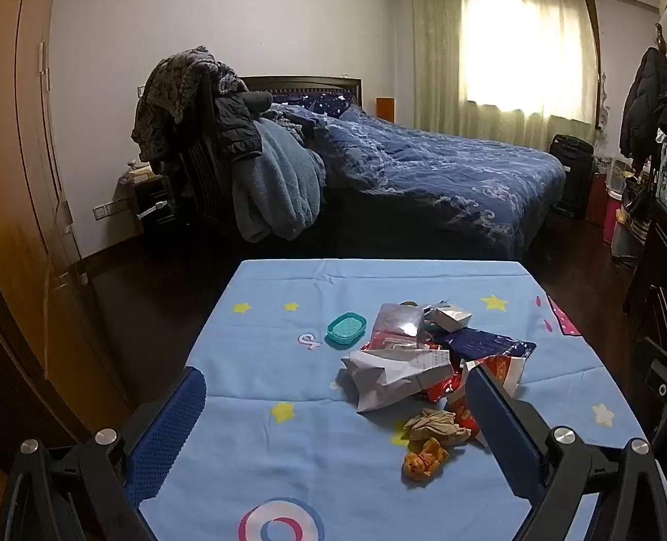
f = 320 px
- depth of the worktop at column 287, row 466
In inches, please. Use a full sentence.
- The depth of the worktop at column 287, row 466 is 10.0 in.
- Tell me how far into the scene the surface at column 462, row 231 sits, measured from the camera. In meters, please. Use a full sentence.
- Measured from the camera, the surface at column 462, row 231 is 0.805 m away.
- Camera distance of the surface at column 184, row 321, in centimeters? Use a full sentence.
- In camera coordinates, the surface at column 184, row 321 has a depth of 129.2 cm.
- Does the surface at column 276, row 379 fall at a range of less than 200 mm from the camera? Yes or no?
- No
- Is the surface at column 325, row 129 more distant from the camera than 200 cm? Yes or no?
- No
